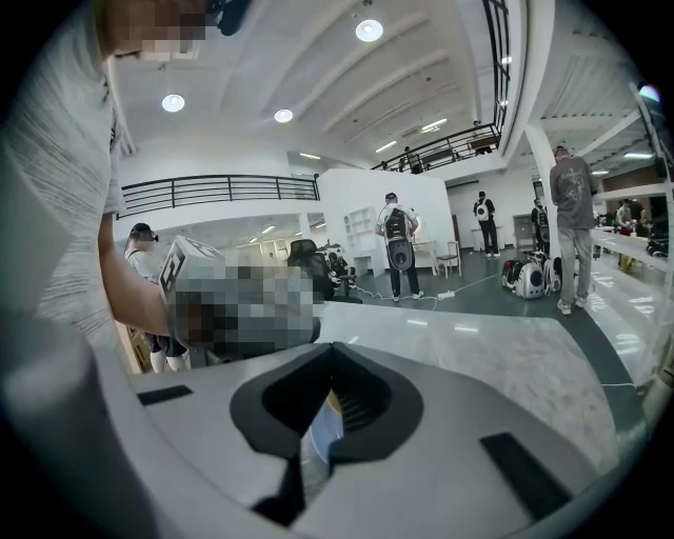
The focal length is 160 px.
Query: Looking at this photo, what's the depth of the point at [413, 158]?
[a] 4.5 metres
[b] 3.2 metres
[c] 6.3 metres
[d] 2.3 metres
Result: a
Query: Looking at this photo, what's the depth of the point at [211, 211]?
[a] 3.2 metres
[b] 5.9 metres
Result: a
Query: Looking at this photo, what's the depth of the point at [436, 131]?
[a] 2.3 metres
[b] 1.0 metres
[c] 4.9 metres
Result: c
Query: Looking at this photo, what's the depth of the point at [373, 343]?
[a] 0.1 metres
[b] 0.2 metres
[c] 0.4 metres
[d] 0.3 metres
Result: c
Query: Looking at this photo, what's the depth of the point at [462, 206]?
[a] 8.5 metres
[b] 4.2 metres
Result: b
